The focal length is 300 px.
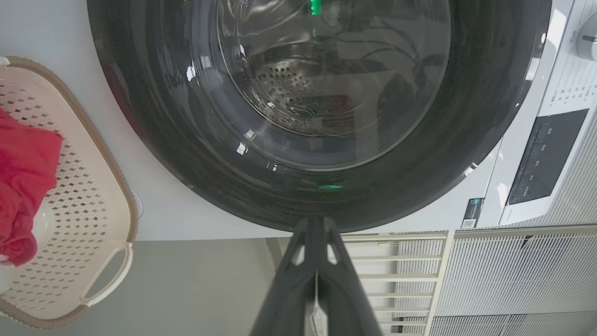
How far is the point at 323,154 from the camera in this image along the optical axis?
0.44 m

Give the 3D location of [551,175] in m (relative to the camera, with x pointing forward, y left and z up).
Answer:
(0.439, -0.397, -0.012)

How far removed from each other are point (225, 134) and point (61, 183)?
26.8 cm

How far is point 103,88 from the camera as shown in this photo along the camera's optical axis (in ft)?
1.31

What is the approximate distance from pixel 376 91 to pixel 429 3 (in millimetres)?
113

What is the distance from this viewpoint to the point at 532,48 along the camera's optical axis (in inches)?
10.95

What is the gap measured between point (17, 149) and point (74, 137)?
0.09m

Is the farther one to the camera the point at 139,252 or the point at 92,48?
the point at 139,252

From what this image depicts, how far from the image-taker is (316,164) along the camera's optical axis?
43.8cm

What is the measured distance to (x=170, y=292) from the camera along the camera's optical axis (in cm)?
79.6

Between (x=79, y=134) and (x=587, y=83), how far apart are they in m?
0.68

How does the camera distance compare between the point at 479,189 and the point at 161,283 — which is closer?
the point at 479,189

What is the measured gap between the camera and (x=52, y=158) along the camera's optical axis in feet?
1.26

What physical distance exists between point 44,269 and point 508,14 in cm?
63.2

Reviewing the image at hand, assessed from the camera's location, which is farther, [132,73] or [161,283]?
[161,283]

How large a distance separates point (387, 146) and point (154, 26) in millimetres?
309

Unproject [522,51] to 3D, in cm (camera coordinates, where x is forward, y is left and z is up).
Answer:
(27.9, -22.0, 11.5)

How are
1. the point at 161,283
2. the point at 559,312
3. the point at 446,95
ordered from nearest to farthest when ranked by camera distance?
the point at 446,95, the point at 161,283, the point at 559,312

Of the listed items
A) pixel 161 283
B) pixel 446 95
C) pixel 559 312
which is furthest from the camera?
pixel 559 312

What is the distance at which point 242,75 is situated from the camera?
1.328 feet

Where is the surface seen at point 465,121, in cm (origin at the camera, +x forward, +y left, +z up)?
(34.3, -19.7, 5.5)

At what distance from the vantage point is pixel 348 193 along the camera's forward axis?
416mm

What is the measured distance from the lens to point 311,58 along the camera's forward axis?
0.39m
